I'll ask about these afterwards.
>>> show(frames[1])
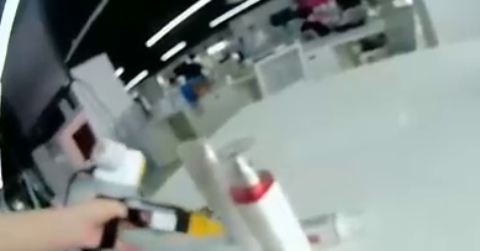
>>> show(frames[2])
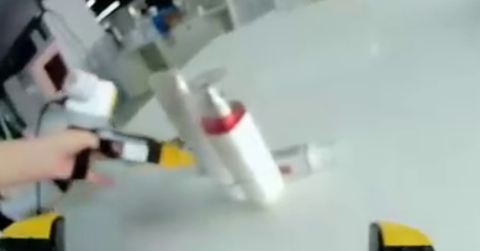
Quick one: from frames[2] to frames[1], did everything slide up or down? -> down
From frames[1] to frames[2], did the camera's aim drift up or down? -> down
